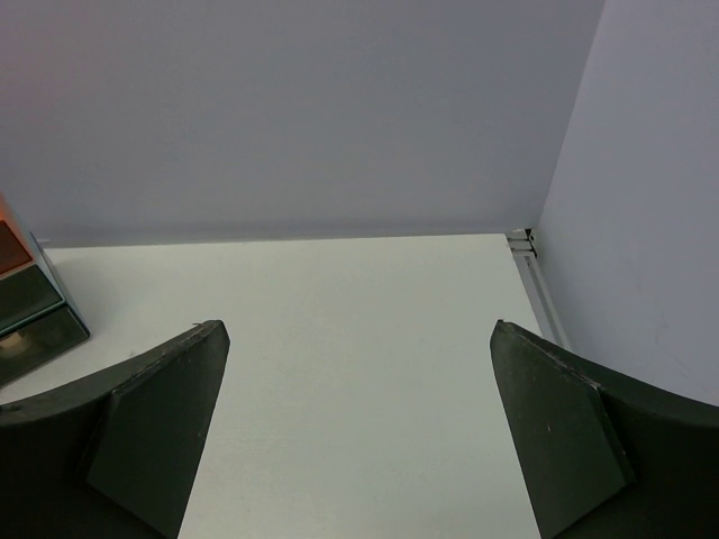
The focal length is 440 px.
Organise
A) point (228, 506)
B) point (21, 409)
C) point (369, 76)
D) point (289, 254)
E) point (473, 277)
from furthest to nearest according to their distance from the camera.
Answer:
point (289, 254)
point (473, 277)
point (369, 76)
point (228, 506)
point (21, 409)

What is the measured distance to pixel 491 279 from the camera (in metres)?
0.737

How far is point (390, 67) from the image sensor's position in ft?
2.062

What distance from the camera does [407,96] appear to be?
65.7cm

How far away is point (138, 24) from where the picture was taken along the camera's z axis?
59.7 centimetres

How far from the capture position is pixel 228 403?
59.7 centimetres

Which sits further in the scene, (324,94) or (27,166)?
(27,166)

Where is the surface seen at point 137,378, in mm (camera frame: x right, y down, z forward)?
(-46, 23, 92)

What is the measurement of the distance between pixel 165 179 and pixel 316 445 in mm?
530

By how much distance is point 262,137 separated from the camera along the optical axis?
0.717m

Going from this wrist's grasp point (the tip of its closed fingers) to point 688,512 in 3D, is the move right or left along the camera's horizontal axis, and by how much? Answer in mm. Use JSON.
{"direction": "right", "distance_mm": 47}

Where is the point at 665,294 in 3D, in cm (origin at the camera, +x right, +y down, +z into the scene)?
(32.9, 2.8, 46.4)

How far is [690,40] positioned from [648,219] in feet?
0.586

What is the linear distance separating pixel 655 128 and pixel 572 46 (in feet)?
0.650

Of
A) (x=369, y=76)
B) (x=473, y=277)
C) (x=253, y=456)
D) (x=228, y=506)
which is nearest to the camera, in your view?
(x=228, y=506)

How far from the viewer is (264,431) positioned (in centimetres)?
56.5

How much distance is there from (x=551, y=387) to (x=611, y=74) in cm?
60.0

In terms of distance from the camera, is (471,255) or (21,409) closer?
(21,409)

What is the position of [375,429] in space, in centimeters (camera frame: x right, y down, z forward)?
(2.6, 20.5, 56.0)

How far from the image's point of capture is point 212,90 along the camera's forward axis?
0.661m

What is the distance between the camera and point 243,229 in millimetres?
862

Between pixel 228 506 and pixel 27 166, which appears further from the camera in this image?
pixel 27 166

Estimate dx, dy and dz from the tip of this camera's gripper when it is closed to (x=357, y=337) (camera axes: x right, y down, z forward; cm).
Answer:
(0.3, 8.3, 51.7)

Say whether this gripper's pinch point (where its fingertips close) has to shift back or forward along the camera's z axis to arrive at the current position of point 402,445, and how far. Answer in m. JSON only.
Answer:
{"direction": "forward", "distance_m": 0.395}

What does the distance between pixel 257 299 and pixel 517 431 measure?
0.643 metres

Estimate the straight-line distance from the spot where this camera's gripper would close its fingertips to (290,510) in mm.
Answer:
435

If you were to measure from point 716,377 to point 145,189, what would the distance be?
852 millimetres
